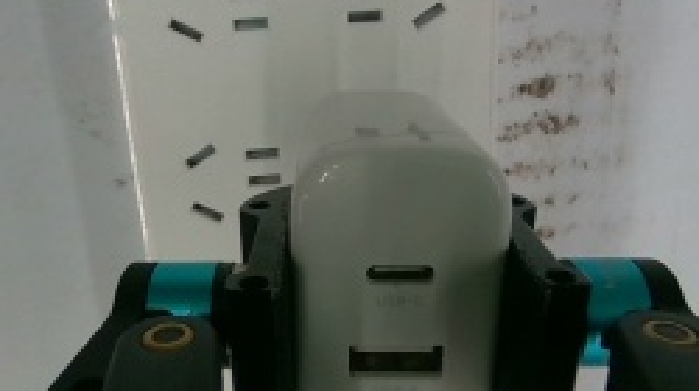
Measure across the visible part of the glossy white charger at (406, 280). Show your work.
Actual span: about 2.9 cm
Endpoints: (297, 280), (501, 280)
Span in pixels = 501 - 297 = 204 px
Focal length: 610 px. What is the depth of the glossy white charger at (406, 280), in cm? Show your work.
Depth = focal length * actual span / span in pixels = 610 * 2.9 / 204 = 8.7 cm
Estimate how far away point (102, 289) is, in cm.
18.1
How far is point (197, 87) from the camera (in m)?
0.137
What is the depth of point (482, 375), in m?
0.090
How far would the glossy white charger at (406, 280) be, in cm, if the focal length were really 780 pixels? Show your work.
Depth = focal length * actual span / span in pixels = 780 * 2.9 / 204 = 11.1 cm
